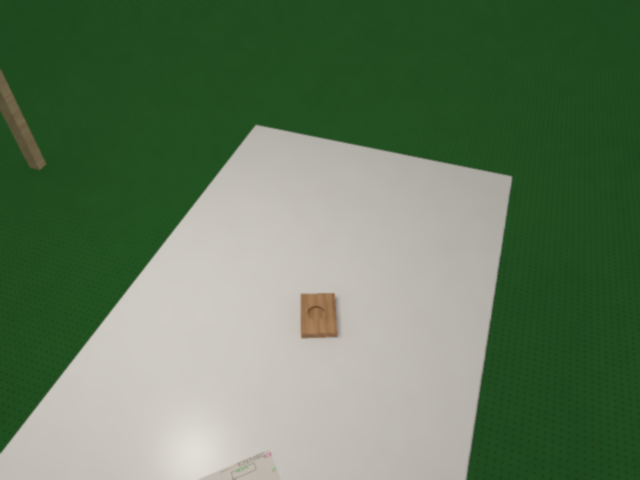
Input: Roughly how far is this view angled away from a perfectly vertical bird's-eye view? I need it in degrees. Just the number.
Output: 44
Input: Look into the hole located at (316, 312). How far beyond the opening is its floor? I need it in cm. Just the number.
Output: 0.6
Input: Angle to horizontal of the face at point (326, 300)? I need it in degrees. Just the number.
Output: 0
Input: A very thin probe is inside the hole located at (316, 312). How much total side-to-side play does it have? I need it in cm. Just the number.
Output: 2.8
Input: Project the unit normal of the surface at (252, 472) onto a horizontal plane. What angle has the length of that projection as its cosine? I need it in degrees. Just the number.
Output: 90
